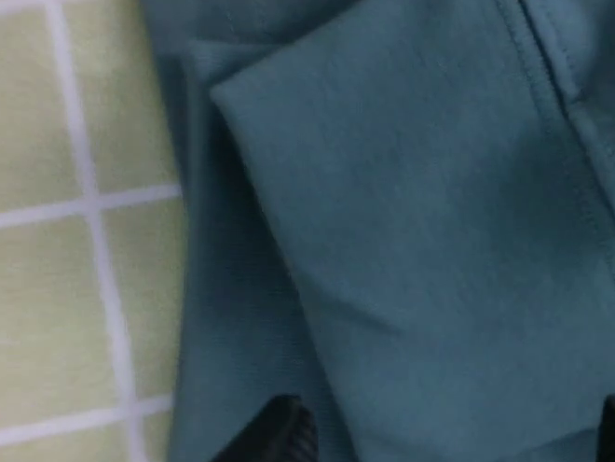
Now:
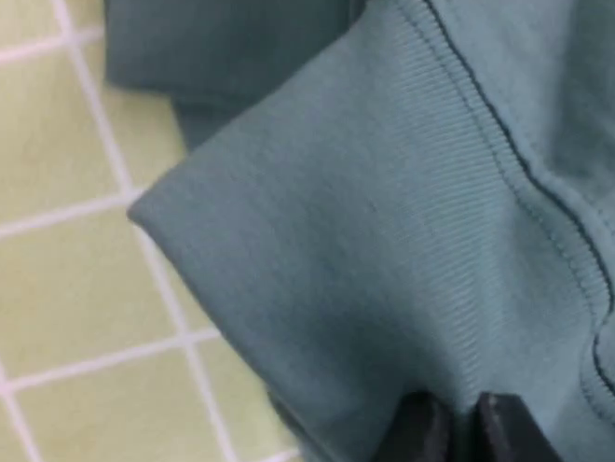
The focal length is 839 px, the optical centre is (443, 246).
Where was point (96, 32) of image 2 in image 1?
[163, 406]
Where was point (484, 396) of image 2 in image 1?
on the gripper
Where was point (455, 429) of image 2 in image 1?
on the gripper
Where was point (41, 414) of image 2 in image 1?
out of view
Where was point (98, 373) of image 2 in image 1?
out of view
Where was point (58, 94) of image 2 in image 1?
out of view
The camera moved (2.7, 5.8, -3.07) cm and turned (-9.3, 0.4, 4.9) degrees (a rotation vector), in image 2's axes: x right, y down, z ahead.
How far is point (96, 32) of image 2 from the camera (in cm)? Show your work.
In image 1: (163, 406)
Lens distortion: small
Corrected for the turn = (163, 406) rotated by (9.3, -0.4, -4.9) degrees = (171, 291)
Disparity in y = 291 − 32 = 259 px
Pixels from centre = 291 − 246 = 45 px
Depth = (focal length × move down − pixels from centre × move ahead) / disparity = (839 × 5.8 − 45 × (-3.07)) / 259 = (4866.2 − (-138.15)) / 259 = 5004.35 / 259 = 19.3 cm
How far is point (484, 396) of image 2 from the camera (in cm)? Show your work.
In image 1: it moves with the camera, so can't triangulate
Estimated depth ≈ 11.3 cm
